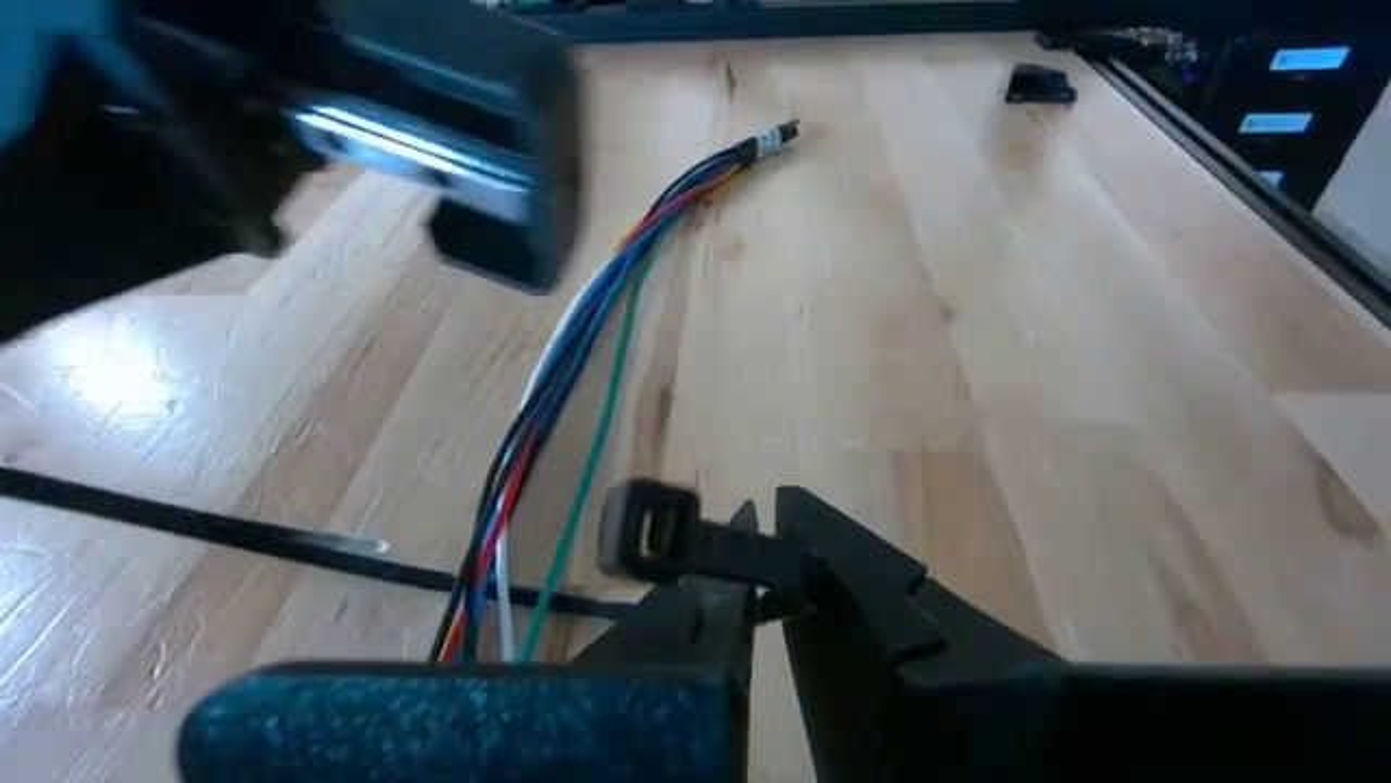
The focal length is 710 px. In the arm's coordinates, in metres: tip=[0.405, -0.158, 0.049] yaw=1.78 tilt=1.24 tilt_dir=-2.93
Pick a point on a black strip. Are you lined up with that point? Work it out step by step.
Black strip: pixel (283, 542)
Going straight down, the gripper lands at: (755, 702)
Offset right in the picture ≈ -0.120 m
Offset up in the picture ≈ 0.044 m
Picture right, in the arm's axes = (cos(yaw), sin(yaw)) = (cos(1.78), sin(1.78)) = (-0.208, 0.978)
Picture up, in the arm's axes = (-sin(yaw), cos(yaw)) = (-0.978, -0.208)
Move = offset right × picture right + offset up × picture up = -0.120 × (-0.208, 0.978) + 0.044 × (-0.978, -0.208) = (-0.018, -0.127) m
New position = tip + move = (0.405, -0.158) + (-0.018, -0.127) = (0.387, -0.285) m
Distance to move = √((-0.018)² + (-0.127)²) = 0.128 m
Lined up (within 0.02 m)? 0.128 ≥ 0.02, so no
